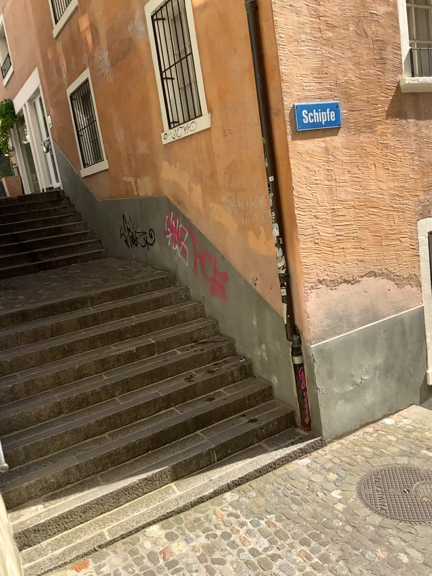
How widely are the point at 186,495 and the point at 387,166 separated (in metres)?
3.40

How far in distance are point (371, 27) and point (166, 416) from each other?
3.93 metres

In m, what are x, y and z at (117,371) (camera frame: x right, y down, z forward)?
(-1.00, 0.85, 4.80)

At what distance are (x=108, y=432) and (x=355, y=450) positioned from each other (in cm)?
218

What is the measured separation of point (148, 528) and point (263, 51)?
376 cm

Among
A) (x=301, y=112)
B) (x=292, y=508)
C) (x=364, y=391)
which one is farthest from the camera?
(x=364, y=391)

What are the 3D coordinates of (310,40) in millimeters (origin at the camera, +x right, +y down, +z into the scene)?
(764, -2006, 3926)

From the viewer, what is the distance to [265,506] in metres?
3.62

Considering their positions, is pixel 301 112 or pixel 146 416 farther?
pixel 146 416

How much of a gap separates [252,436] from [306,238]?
186 cm

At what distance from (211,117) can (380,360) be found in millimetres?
2901

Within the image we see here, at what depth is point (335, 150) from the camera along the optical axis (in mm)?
4195

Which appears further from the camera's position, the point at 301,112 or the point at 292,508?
the point at 301,112

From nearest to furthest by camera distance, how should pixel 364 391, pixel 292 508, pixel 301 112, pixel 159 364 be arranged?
pixel 292 508, pixel 301 112, pixel 364 391, pixel 159 364

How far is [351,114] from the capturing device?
4.24 metres

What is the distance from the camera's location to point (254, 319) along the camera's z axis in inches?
189

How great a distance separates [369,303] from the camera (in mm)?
4602

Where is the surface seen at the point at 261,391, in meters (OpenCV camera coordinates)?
(0.44, 1.06, 4.84)

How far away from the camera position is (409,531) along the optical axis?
3.20 m

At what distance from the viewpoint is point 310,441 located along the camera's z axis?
4.34m

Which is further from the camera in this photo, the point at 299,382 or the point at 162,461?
the point at 299,382

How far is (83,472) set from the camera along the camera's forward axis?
3.89 metres

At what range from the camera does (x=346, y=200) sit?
431cm
